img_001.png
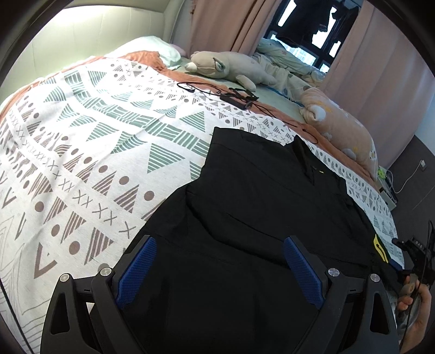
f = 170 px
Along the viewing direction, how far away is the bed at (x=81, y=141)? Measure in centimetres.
About 23.4 cm

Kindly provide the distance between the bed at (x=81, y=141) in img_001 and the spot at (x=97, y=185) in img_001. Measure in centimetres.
About 13.1 cm

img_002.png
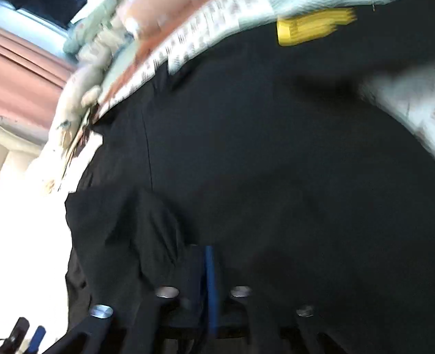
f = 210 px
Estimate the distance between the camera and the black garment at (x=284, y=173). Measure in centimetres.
About 15.4 cm

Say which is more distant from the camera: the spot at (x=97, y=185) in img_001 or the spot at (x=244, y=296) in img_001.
The spot at (x=97, y=185) in img_001

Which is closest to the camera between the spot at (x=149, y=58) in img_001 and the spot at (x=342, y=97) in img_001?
The spot at (x=149, y=58) in img_001

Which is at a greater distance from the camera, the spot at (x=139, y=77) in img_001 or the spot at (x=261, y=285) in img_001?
The spot at (x=139, y=77) in img_001

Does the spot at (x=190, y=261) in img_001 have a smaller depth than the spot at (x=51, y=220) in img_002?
Yep

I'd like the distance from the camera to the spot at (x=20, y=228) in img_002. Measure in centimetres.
About 80.1 cm

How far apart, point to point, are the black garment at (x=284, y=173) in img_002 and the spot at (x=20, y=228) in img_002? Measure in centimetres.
About 138.1 cm

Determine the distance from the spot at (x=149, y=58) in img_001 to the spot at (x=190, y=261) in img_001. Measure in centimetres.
About 87.1 cm

